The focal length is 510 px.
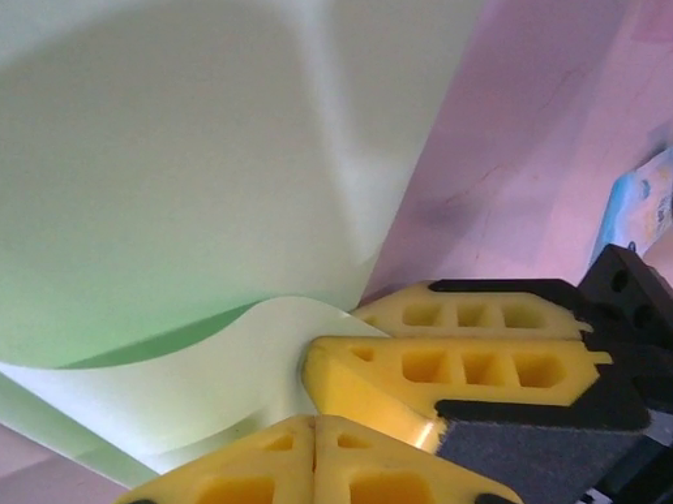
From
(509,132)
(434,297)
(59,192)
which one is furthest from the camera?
(509,132)

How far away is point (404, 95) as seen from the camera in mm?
122

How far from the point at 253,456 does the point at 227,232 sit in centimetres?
4.0

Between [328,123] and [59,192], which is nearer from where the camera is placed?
[59,192]

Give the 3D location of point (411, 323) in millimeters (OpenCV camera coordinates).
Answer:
(20, 19, 137)

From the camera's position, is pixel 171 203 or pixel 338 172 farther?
pixel 338 172

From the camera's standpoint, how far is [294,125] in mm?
97

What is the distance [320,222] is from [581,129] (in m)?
0.17

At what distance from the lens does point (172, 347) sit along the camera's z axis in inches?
3.69

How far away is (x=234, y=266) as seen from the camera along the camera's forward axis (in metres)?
0.10

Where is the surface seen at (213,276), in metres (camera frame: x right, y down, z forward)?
(-0.023, 0.005, 0.095)

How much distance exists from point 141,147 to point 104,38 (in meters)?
0.02

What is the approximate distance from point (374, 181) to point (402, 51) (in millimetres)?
30

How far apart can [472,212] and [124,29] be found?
13.5 cm

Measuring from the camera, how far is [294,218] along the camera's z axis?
4.20 inches

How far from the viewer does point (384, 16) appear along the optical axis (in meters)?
0.11

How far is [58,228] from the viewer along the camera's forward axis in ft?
0.23

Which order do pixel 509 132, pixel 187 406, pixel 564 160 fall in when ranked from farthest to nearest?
pixel 564 160 > pixel 509 132 > pixel 187 406

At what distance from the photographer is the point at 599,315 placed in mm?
135

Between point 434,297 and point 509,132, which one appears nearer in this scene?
point 434,297

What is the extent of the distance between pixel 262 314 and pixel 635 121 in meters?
0.29

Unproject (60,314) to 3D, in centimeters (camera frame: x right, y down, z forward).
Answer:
(-4.2, 0.9, 7.5)

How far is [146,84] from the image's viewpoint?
0.07m
